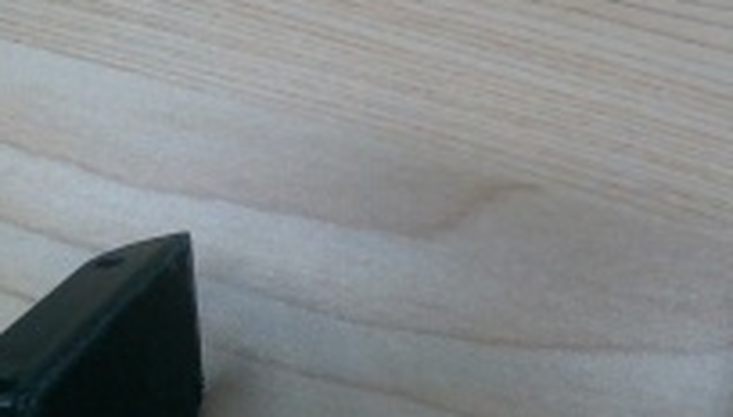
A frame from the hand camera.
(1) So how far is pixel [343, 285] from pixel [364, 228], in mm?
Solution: 9
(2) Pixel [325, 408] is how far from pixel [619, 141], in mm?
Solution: 59
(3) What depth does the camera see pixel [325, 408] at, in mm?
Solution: 99
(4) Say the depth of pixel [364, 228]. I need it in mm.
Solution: 112
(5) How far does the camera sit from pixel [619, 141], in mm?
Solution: 116
